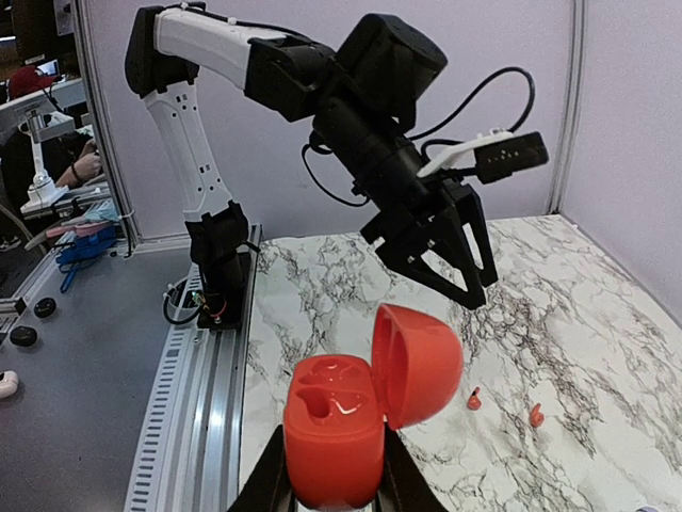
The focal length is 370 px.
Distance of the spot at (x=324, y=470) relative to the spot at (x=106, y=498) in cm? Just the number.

40.0

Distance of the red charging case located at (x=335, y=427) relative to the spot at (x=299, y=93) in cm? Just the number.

26.9

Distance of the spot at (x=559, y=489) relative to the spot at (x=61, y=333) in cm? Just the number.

75.3

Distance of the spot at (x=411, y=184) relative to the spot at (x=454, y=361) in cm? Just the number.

20.6

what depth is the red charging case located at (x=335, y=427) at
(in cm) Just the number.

6.9

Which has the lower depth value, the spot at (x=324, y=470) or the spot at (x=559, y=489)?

spot at (x=324, y=470)

